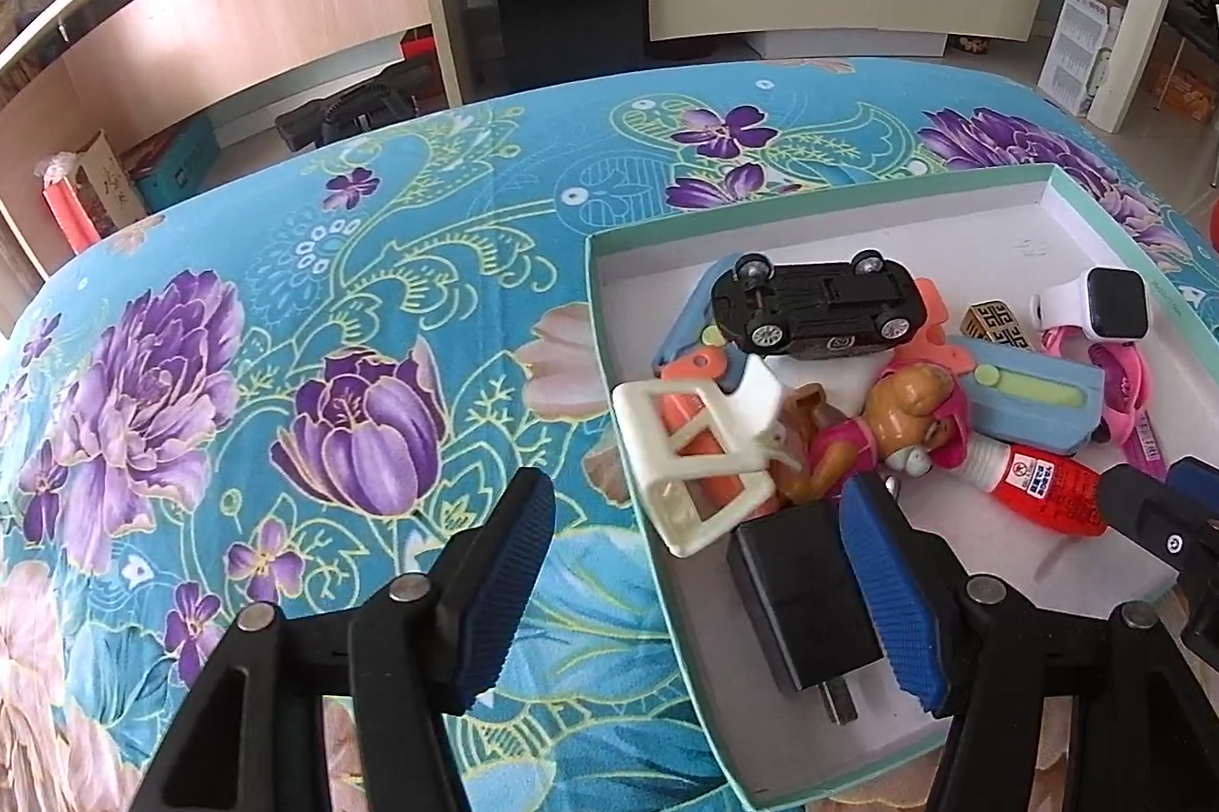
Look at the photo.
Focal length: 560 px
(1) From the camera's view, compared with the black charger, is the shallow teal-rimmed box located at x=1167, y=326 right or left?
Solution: right
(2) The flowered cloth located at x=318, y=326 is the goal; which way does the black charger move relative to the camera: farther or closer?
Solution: farther
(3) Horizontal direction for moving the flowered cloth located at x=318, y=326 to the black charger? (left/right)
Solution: right
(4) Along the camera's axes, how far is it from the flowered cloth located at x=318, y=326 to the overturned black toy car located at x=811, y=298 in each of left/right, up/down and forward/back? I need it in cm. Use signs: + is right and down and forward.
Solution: (23, -1, -6)
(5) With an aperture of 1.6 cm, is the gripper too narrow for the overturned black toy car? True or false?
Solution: true
